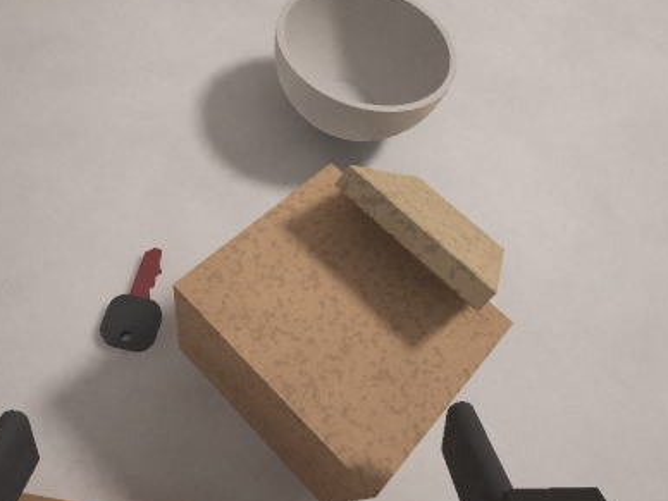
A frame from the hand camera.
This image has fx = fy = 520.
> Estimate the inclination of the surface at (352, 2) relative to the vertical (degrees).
7 degrees
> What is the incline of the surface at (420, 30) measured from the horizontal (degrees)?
85 degrees
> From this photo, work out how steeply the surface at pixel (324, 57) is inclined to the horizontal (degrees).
46 degrees
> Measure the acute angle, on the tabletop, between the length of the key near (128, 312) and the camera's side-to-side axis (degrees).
82 degrees
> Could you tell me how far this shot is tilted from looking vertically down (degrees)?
31 degrees
